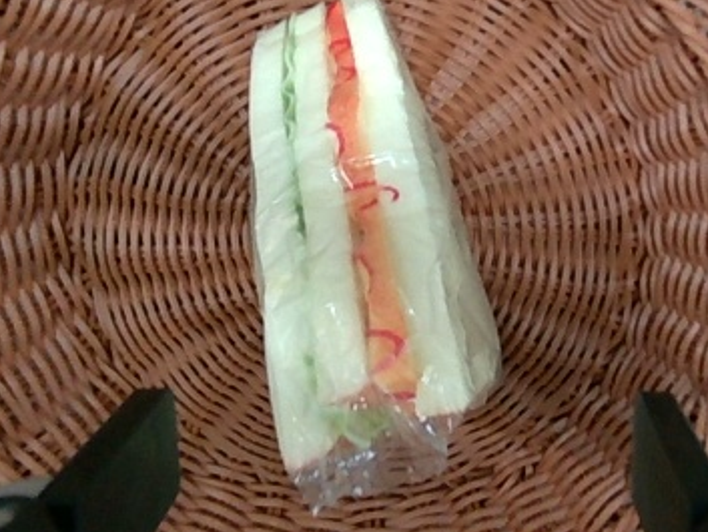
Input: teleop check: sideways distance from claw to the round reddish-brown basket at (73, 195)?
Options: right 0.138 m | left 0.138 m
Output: left 0.138 m
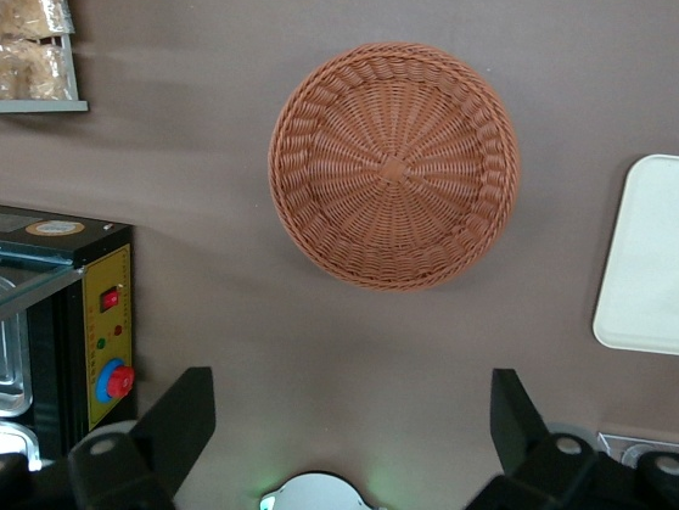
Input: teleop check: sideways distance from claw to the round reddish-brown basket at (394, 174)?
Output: right 0.019 m
